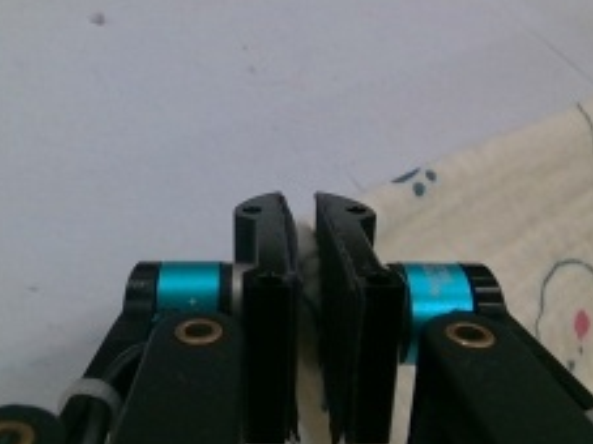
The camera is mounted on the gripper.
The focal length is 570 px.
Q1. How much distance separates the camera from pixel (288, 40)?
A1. 22.1 centimeters

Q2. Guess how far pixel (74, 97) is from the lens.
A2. 17.3 centimeters

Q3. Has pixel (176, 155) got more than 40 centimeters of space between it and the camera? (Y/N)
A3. N

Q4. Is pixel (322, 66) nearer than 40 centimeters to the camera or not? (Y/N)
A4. Y

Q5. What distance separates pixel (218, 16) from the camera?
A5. 21.9 centimeters

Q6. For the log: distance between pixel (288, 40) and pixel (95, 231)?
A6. 11.6 centimeters

